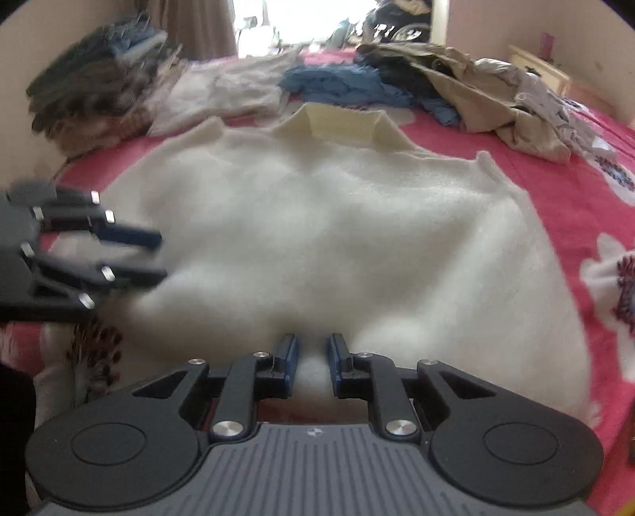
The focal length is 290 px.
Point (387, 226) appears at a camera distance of 21cm.
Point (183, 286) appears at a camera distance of 18cm.
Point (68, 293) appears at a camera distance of 13cm.
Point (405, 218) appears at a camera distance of 21cm.
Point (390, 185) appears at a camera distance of 25cm.
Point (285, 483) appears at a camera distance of 4cm.
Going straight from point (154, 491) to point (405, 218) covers 21cm.
